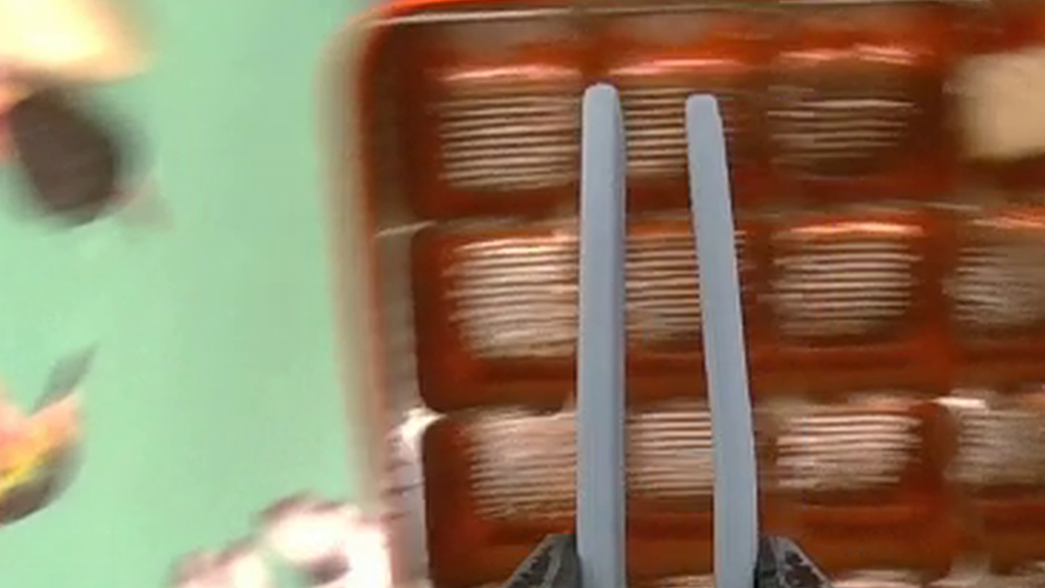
- the chocolate at (67, 149) grip opening: 26 mm
